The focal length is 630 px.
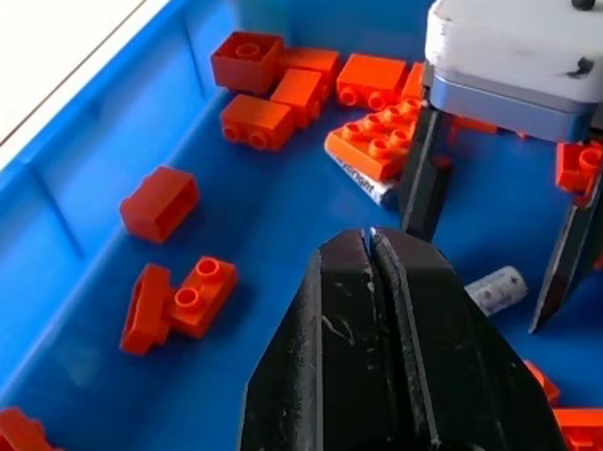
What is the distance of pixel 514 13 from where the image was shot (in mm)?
155

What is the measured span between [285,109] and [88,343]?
0.136 m

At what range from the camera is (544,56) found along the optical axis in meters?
0.147

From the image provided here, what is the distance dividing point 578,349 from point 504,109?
3.77 inches

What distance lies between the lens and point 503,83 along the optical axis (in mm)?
156

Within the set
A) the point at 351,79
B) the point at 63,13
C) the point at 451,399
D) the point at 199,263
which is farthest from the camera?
the point at 63,13

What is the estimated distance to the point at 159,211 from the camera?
0.842 feet

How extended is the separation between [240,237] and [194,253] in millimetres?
20

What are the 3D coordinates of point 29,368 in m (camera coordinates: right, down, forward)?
(-0.094, 0.050, 0.222)

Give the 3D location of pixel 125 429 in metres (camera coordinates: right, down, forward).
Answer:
(-0.057, 0.065, 0.206)

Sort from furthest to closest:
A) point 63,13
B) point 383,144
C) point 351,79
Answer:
point 63,13 → point 351,79 → point 383,144

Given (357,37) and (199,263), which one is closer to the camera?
(199,263)

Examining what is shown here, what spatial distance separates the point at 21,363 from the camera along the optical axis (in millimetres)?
222

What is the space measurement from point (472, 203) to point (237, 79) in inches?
5.44

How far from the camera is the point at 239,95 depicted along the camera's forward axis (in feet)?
1.016

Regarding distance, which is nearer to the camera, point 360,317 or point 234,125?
point 360,317

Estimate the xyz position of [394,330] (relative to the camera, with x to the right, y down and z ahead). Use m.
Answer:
(0.010, 0.012, 0.070)

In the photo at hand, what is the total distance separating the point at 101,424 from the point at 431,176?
13.7 cm

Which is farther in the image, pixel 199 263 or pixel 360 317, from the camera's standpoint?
pixel 199 263

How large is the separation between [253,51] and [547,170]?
16.0cm

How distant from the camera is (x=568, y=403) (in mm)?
199

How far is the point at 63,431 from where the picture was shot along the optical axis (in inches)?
8.10

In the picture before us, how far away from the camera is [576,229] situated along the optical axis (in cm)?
21.2
